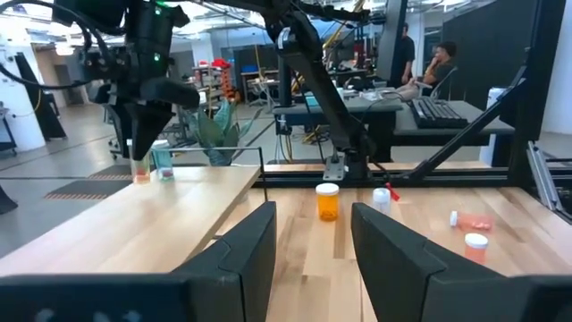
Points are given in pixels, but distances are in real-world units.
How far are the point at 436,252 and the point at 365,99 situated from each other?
1.03 metres

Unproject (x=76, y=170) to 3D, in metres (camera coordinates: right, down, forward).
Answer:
(-2.676, 0.087, 3.613)

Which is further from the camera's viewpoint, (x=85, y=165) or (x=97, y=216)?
(x=85, y=165)

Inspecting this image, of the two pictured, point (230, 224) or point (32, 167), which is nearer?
point (230, 224)

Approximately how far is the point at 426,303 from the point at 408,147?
99.0 centimetres

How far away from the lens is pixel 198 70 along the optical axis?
158.47 inches

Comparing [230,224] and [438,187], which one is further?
[438,187]

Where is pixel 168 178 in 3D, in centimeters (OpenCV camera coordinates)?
(-19.2, 2.4, 46.2)

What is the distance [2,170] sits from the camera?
386.5cm

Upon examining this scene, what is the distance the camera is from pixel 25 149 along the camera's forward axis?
4.68m

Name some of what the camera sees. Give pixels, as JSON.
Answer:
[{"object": "seated person", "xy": [438, 67]}]

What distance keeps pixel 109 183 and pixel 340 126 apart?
328.0 centimetres

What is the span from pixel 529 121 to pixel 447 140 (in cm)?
31.6

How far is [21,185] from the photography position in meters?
3.32

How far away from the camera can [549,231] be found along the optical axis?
1.580 feet

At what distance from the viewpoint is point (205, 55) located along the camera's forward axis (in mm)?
4009

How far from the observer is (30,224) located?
95.89 inches

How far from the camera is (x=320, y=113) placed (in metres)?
1.01
